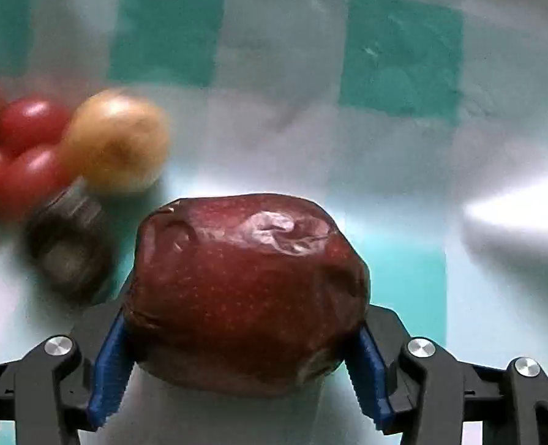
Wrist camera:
I'm checking: the spot at (x=153, y=296) further than 2 inches from the camera?
Answer:
Yes.
Of the spot at (x=481, y=228) and the spot at (x=275, y=216), which sits deeper in the scene? Tell me briefly.
Answer:
The spot at (x=481, y=228).
Please determine how far apart the spot at (x=20, y=106) and the spot at (x=275, y=216) are. Tell me briefly.
Answer:
Straight line: 5.3 inches.
Could you estimate how far the spot at (x=142, y=255) is from the camera? Tell me briefly.
Answer:
The camera is 3.4 inches from the spot at (x=142, y=255).
I'd like to know the distance between the spot at (x=49, y=120) and the spot at (x=142, y=255). Tell me briefly.
Answer:
Close to 4.2 inches.
Find the depth of the spot at (x=20, y=106). Tell me briefly.
Answer:
It's roughly 5.4 inches from the lens.
Less than 4 inches between the lens and the spot at (x=300, y=106)?
Answer:
No.
